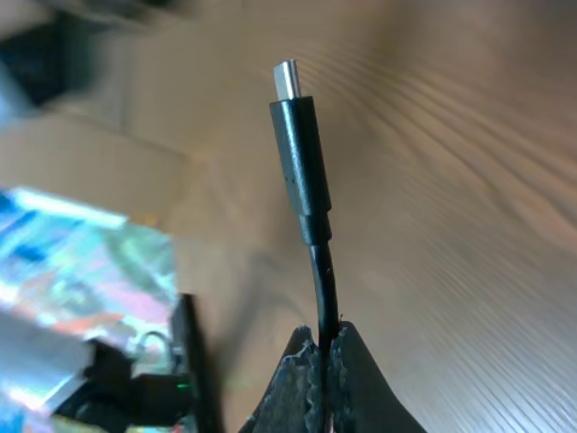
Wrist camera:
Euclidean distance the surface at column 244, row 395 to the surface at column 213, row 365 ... 0.11 meters
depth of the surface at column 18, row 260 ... 0.96 meters
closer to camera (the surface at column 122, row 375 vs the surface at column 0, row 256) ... the surface at column 122, row 375
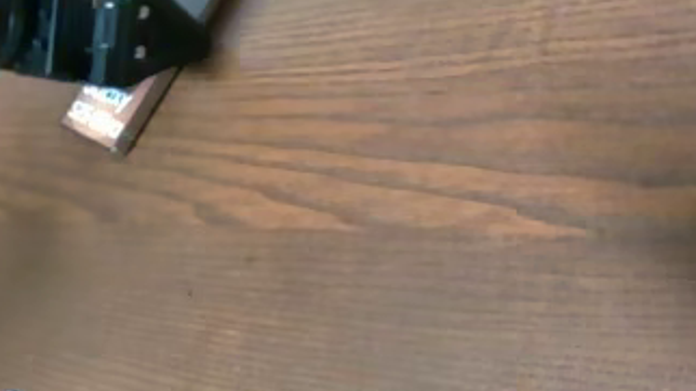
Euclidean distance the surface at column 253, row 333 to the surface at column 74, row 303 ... 0.13 meters
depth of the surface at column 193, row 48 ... 0.42 meters
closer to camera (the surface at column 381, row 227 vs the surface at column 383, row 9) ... the surface at column 381, row 227
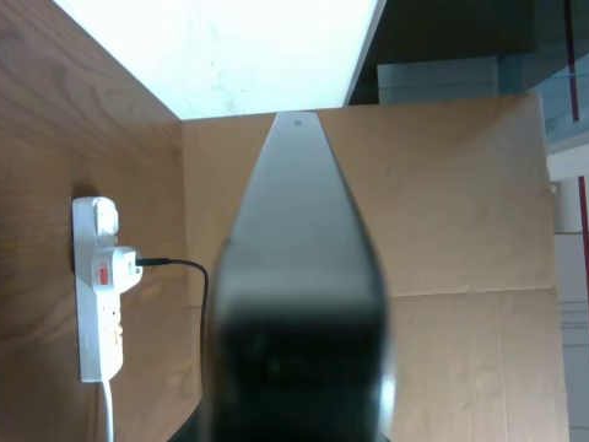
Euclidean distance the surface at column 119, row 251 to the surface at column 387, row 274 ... 0.57 meters
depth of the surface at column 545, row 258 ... 0.82 meters
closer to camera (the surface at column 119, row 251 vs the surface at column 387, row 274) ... the surface at column 119, row 251
